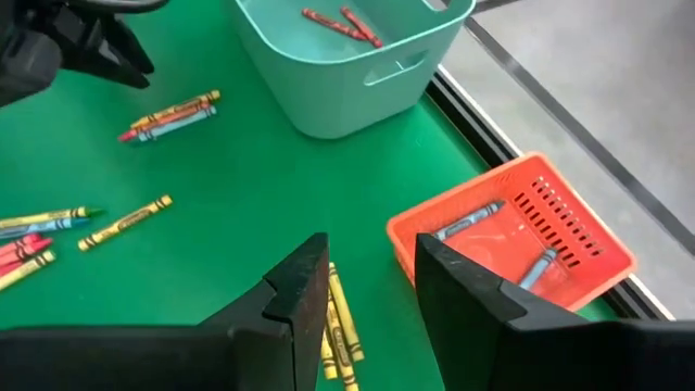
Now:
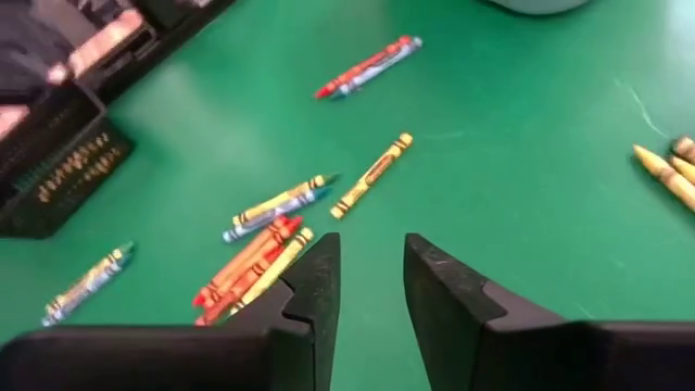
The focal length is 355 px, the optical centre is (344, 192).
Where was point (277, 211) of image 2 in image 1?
[31, 228]
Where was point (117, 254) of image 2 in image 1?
out of view
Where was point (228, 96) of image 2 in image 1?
[41, 99]
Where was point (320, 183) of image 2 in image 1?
[82, 214]
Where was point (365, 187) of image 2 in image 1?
[116, 230]
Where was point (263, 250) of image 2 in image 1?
[2, 260]
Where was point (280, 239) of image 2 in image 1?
[22, 254]
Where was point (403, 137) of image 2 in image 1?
[164, 198]
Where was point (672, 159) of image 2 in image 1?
hidden
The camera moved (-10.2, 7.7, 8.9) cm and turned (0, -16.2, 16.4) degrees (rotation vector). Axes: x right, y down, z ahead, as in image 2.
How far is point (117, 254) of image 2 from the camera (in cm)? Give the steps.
Same point in image 1: out of view, so can't triangulate
Depth ≈ 29.7 cm
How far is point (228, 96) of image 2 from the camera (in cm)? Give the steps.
Same point in image 1: (41, 99)
Lens distortion: small
With the camera's turn undone = (41, 99) rotated by (0, 16.2, -16.4) degrees = (172, 176)
Parallax in y = 176 − 96 = 80 px
Pixels from centre = 176 − 192 = -16 px
Depth = (focal length × move down − pixels from centre × move ahead) ÷ parallax = (355 × 7.7 − (-16) × 8.9) ÷ 80 = (2733.5 − (-142.4)) ÷ 80 = 2875.9 ÷ 80 = 35.9 cm
